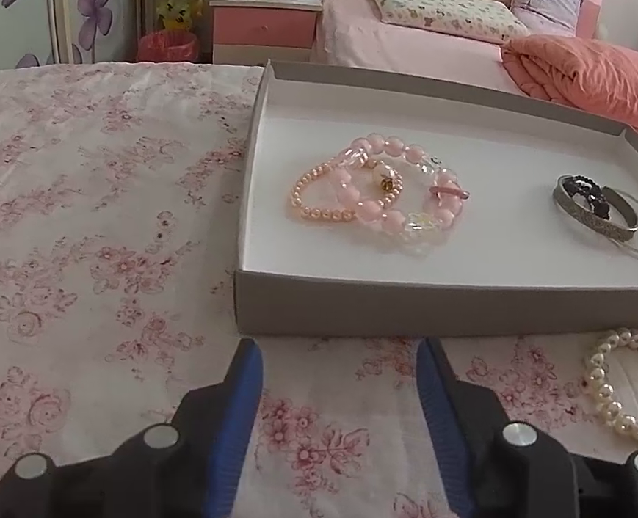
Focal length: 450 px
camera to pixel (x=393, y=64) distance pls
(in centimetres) 123.7 centimetres
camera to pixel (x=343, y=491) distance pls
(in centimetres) 13.3 centimetres
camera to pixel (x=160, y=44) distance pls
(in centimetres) 167.4 centimetres
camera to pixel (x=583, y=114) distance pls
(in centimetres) 32.3 centimetres
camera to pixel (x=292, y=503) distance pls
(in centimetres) 12.9 centimetres
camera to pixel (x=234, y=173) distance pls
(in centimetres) 24.9 centimetres
